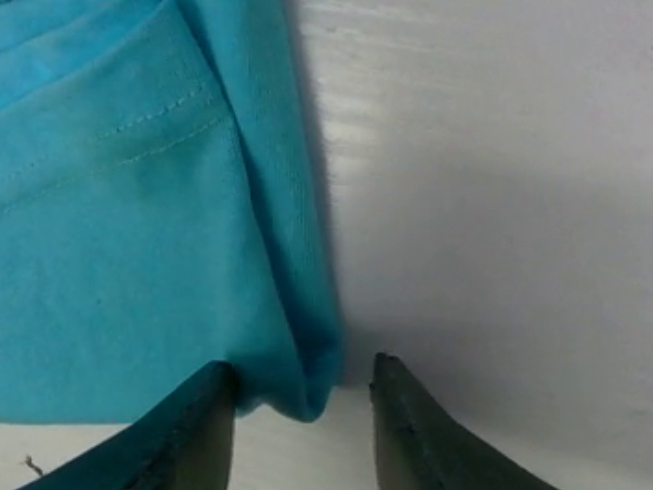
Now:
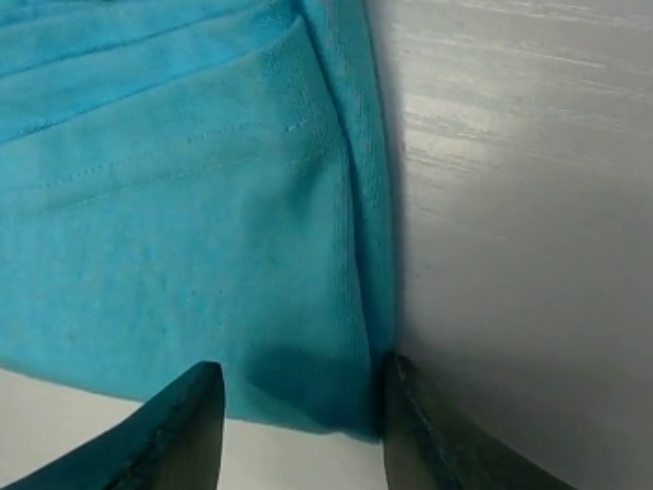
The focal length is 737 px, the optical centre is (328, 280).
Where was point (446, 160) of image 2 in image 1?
[364, 150]
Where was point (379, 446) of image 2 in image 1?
[306, 424]
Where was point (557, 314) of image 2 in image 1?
[470, 281]
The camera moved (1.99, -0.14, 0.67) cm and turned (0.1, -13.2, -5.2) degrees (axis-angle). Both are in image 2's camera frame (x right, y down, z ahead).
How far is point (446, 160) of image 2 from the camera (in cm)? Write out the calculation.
Same point in image 1: (364, 150)
Lens distortion: small
With the camera's turn undone = (364, 150) rotated by (-0.1, 13.2, 5.2) degrees = (551, 158)
Parallax in x = 551 - 446 = 105 px
Pixels from centre = 551 - 328 = 223 px
Depth = (focal length * move right - pixels from centre * move ahead) / parallax = (737 * 1.99 - 223 * 0.67) / 105 = (1466.63 - 149.41) / 105 = 1317.22 / 105 = 12.5 cm
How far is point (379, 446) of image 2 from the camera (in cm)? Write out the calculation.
Same point in image 1: (306, 424)
Lens distortion: small
With the camera's turn undone = (306, 424) rotated by (-0.1, 13.2, 5.2) degrees = (464, 433)
Parallax in x = 464 - 379 = 85 px
Pixels from centre = 464 - 328 = 136 px
Depth = (focal length * move right - pixels from centre * move ahead) / parallax = (737 * 1.99 - 136 * 0.67) / 85 = (1466.63 - 91.12) / 85 = 1375.51 / 85 = 16.2 cm
